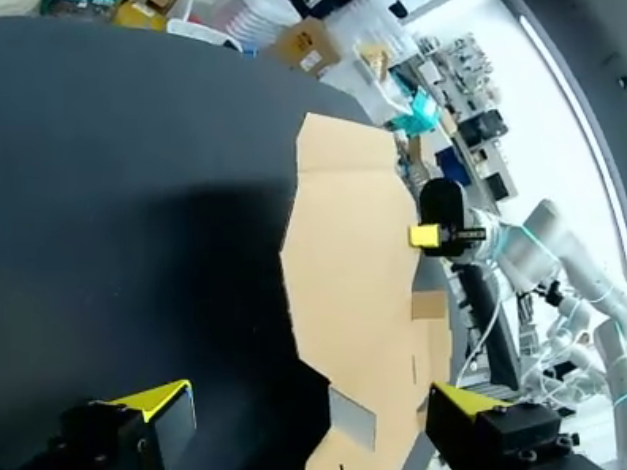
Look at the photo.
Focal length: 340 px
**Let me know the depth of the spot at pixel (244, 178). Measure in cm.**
34.1 cm

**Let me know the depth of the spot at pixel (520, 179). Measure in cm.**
411.3 cm

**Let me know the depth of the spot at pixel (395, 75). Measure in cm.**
148.1 cm

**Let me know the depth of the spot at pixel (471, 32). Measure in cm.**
397.3 cm

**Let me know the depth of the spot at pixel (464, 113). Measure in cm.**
429.6 cm

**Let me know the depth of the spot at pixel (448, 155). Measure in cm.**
398.5 cm

